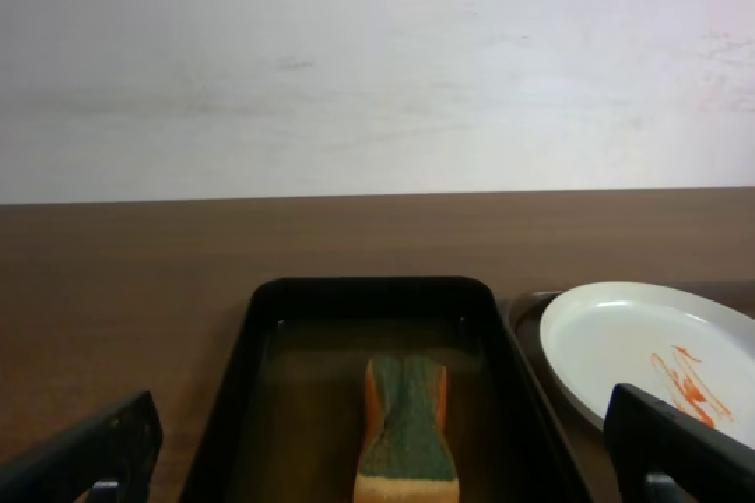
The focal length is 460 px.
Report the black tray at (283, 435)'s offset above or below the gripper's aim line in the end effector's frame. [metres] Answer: down: 0.157 metres
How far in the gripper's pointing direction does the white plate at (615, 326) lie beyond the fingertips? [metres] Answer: approx. 0.242 metres
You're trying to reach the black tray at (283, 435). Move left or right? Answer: left
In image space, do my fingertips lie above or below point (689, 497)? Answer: above
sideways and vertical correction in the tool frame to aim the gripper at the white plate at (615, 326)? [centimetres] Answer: right: 19.3 centimetres / down: 15.0 centimetres
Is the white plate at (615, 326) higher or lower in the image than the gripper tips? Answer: higher
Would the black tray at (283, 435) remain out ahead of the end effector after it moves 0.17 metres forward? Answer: nope
